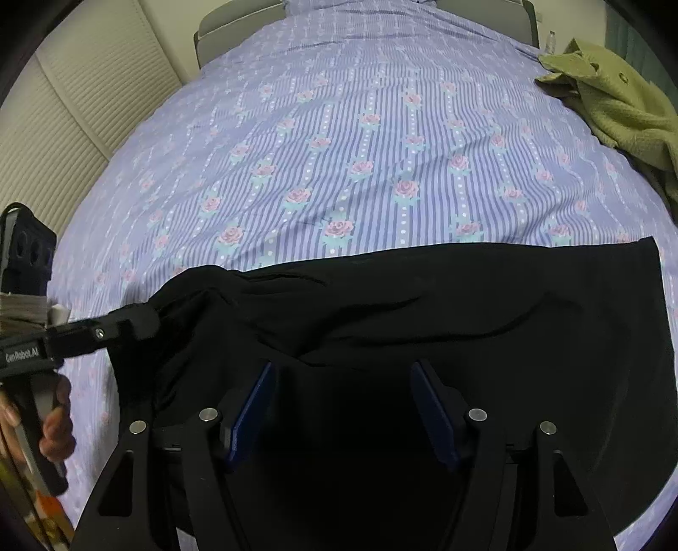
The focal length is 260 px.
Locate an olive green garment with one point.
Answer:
(615, 110)

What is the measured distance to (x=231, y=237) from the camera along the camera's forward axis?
22.0 cm

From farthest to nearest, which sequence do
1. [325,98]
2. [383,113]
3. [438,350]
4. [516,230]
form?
[325,98] → [383,113] → [516,230] → [438,350]

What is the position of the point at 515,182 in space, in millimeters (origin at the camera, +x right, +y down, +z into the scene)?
(167, -105, 197)

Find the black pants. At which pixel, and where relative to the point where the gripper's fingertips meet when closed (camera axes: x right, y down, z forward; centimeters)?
(424, 313), offset (4.5, -2.3, 1.6)

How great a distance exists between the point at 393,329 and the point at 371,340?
0.01m

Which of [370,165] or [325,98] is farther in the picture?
[325,98]

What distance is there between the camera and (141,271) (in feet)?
0.76

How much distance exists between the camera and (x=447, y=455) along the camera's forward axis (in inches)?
2.57

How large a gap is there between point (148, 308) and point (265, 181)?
17.9 centimetres

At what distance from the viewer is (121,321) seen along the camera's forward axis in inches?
4.07

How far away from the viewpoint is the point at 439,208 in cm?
19.8

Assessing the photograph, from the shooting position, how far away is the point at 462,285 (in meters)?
0.15

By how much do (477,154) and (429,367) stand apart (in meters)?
0.23

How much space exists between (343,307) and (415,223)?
0.317 ft

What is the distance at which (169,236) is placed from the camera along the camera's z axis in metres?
0.24

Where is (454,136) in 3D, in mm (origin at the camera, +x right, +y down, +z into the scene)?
(122, -170, 232)

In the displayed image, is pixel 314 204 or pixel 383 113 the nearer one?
pixel 314 204

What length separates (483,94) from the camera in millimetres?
271
